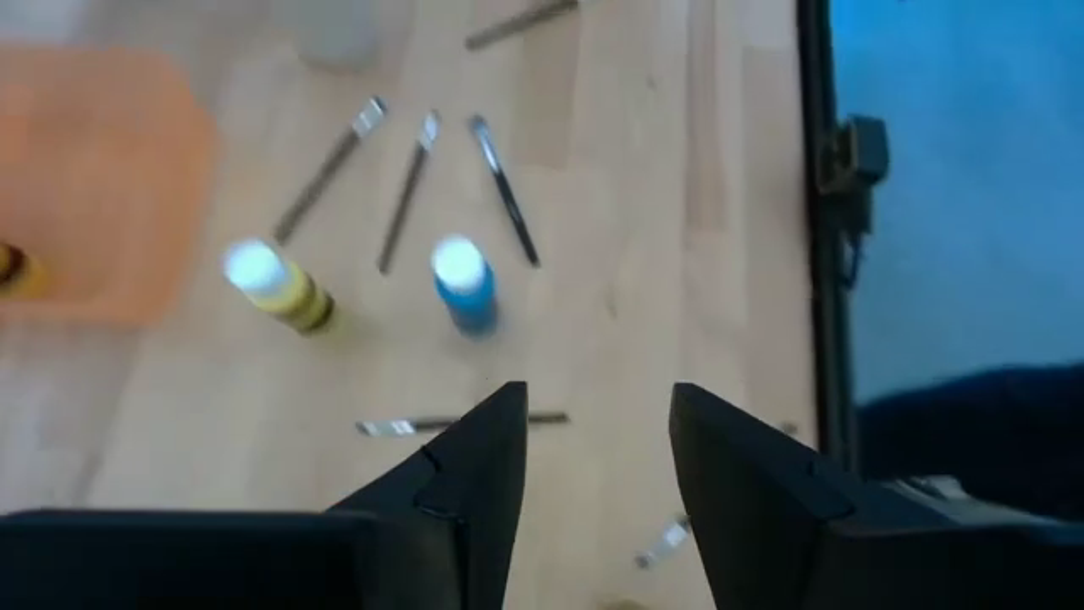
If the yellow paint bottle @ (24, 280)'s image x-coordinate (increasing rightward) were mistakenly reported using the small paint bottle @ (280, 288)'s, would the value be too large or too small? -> Too large.
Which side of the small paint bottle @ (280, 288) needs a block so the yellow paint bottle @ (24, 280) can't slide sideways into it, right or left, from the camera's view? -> Left.
